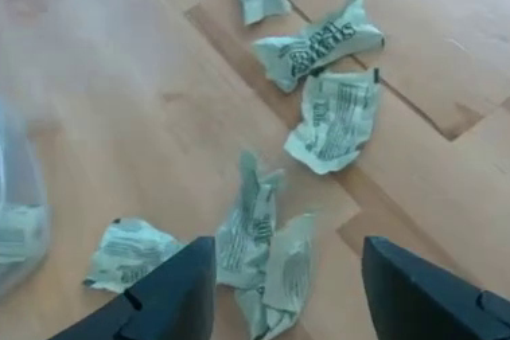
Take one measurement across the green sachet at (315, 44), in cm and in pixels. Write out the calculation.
Physical span: about 4.9 cm
Edge pixels: (267, 69), (367, 18)
Span in the image = sqrt((367 - 267)^2 + (69 - 18)^2) = 112 px
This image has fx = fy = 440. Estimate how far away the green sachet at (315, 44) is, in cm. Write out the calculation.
Distance = focal length * physical span / span in the image = 440 * 4.9 / 112 = 19.2 cm
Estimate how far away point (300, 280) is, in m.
0.15
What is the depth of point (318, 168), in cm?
17.0
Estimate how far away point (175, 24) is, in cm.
24.2
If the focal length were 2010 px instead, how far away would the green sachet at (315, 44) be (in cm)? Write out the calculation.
Distance = focal length * physical span / span in the image = 2010 * 4.9 / 112 = 87.9 cm
